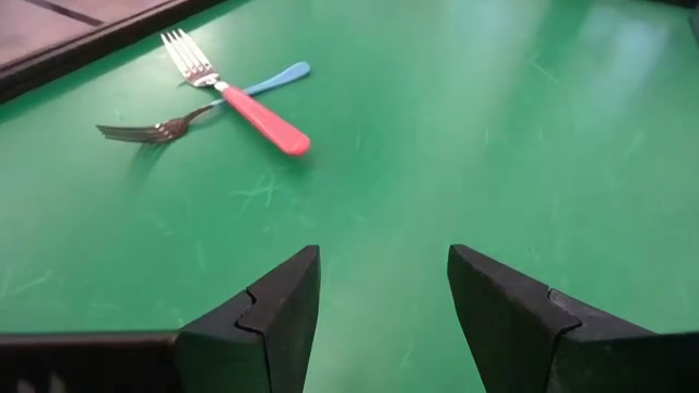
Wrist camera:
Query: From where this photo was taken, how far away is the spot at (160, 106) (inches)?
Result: Depth: 11.1 inches.
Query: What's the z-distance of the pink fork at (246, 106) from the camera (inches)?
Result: The pink fork at (246, 106) sits about 10.3 inches away.
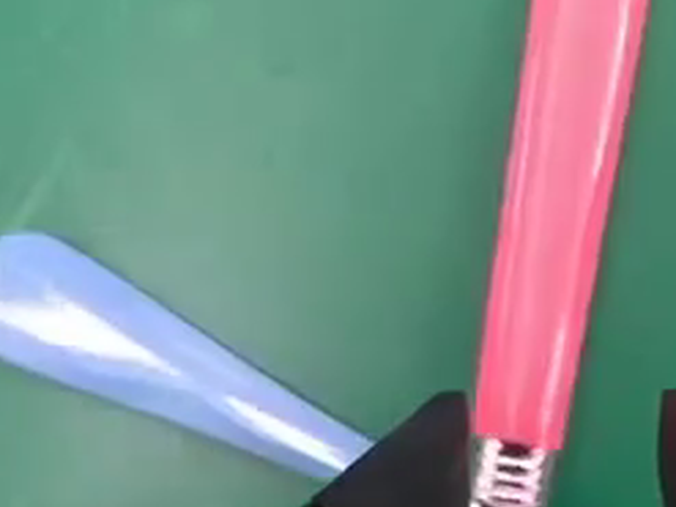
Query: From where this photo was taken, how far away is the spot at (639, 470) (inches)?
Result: Depth: 5.3 inches.
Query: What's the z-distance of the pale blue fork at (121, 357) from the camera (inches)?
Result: The pale blue fork at (121, 357) sits about 5.6 inches away.
